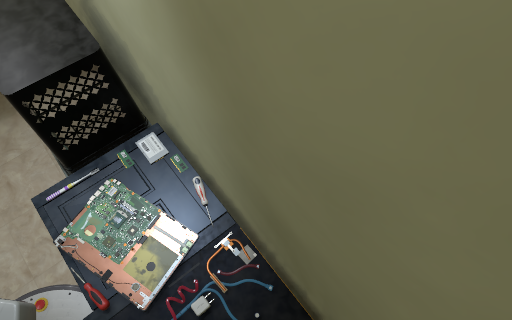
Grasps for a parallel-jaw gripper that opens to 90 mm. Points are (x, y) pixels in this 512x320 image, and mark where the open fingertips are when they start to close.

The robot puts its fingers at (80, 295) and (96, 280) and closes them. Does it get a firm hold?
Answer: Yes

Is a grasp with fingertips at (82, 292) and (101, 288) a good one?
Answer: No

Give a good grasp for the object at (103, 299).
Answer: [[82, 293], [95, 281]]

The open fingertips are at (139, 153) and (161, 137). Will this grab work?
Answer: Yes

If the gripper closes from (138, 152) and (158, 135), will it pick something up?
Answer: Yes

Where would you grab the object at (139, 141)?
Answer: [[140, 155], [163, 140]]

